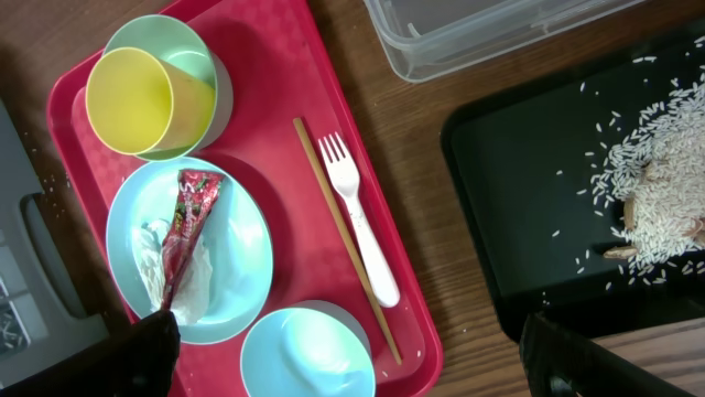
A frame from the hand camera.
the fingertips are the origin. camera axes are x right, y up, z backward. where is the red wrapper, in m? (-0.140, 0.049, -0.241)
